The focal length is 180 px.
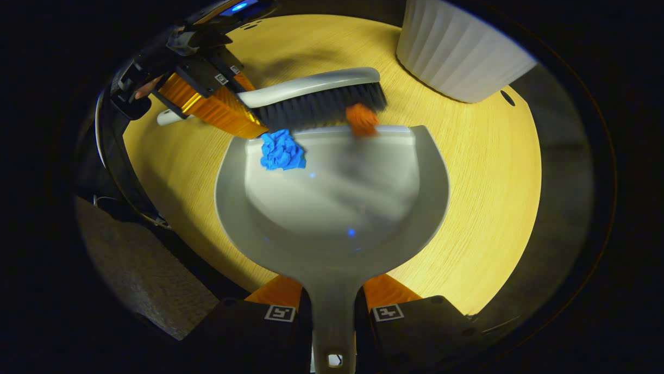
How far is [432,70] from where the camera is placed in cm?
15.4

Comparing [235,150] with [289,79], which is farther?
[289,79]

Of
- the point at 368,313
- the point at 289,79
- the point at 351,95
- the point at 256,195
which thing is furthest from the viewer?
the point at 289,79

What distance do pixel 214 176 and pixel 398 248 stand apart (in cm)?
23.4

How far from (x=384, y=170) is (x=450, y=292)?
20.7cm

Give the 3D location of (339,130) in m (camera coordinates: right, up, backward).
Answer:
(0.008, 0.066, -0.169)

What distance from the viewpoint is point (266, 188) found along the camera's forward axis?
0.170m

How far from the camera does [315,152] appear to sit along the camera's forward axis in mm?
175

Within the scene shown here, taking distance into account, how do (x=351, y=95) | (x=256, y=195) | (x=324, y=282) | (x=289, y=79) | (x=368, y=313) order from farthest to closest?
(x=289, y=79), (x=256, y=195), (x=351, y=95), (x=324, y=282), (x=368, y=313)

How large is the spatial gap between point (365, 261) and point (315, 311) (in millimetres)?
64

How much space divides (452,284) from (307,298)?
0.641ft

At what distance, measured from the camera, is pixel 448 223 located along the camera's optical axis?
0.546ft

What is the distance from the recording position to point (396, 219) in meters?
0.154

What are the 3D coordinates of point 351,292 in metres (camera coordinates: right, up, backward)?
(0.012, -0.075, -0.092)

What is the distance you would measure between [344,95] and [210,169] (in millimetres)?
201

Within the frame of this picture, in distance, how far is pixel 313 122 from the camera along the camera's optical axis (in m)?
0.159

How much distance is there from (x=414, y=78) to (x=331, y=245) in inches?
11.46

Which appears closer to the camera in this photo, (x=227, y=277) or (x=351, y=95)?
(x=351, y=95)

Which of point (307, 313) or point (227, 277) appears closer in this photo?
point (307, 313)

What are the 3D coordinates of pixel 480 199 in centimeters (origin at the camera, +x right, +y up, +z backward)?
(19.3, -1.8, -16.5)

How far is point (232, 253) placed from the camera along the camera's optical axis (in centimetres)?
18.0

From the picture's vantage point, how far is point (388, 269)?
4.23 inches

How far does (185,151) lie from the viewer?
0.207 meters
